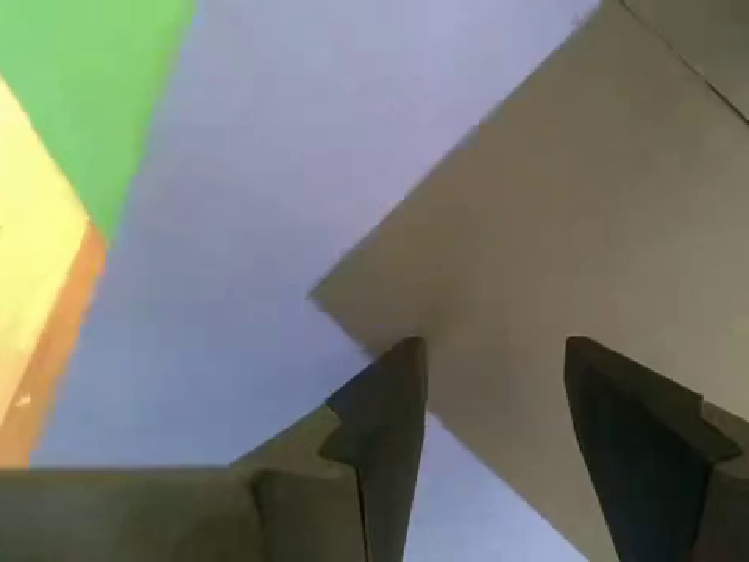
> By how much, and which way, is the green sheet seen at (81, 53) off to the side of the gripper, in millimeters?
left 77 millimeters
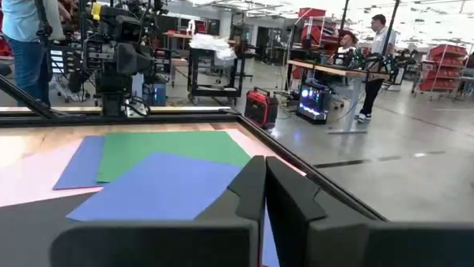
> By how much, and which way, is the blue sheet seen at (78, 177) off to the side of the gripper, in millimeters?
left 293 millimeters
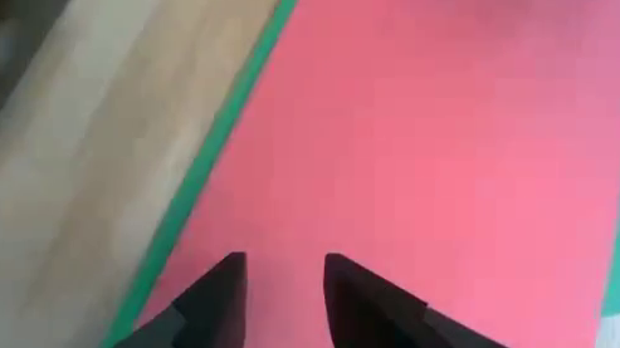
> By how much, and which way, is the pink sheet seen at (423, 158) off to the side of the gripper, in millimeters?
right 57 millimeters
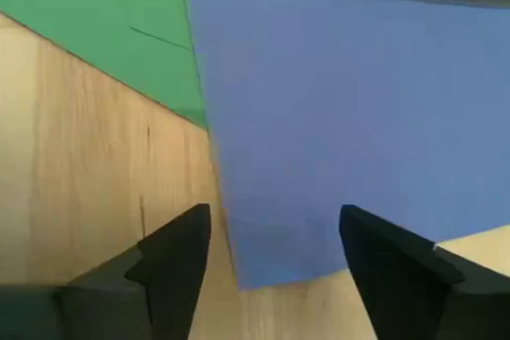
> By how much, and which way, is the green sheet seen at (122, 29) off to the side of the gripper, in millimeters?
left 64 millimeters
